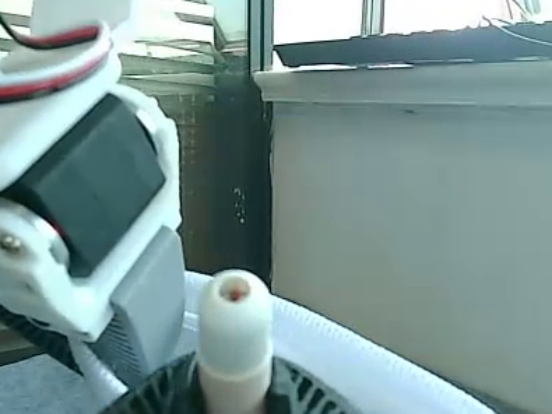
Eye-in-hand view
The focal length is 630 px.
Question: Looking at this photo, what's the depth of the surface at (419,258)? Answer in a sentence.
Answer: The surface at (419,258) has a depth from the camera of 56.8 cm.

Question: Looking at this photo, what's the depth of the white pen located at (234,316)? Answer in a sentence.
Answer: The white pen located at (234,316) has a depth from the camera of 10.9 cm.

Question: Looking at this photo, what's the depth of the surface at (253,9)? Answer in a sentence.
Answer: The surface at (253,9) has a depth from the camera of 68.0 cm.

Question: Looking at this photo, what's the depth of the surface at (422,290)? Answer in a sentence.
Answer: The surface at (422,290) has a depth from the camera of 56.9 cm.

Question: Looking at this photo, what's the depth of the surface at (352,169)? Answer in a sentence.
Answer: The surface at (352,169) has a depth from the camera of 62.5 cm.

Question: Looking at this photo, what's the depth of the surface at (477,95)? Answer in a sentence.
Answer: The surface at (477,95) has a depth from the camera of 49.3 cm.

